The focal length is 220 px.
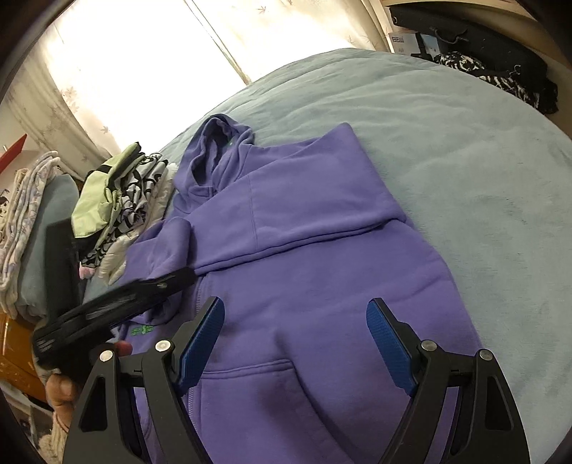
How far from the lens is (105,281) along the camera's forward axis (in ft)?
1.872

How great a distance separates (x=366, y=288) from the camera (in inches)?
9.48

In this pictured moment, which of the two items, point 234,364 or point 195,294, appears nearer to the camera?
point 234,364

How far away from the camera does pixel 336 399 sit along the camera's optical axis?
183mm

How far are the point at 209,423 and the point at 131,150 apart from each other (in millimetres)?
795

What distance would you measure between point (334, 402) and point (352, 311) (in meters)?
0.106

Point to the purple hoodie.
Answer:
(286,250)

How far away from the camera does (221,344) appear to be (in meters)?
0.276

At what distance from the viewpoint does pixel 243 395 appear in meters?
0.215

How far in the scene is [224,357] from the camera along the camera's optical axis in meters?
0.260

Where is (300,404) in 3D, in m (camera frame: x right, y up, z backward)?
(0.010, -0.173, -0.189)

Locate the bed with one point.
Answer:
(465, 161)

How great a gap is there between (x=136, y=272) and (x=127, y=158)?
1.282 ft

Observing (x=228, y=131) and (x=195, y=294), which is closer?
(x=195, y=294)

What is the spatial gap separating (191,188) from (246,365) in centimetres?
45.1

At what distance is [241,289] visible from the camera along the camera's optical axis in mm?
317

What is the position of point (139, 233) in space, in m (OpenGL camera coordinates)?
(-0.454, 0.029, -0.544)

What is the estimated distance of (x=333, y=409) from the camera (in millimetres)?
177

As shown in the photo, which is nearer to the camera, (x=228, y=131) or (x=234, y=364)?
(x=234, y=364)
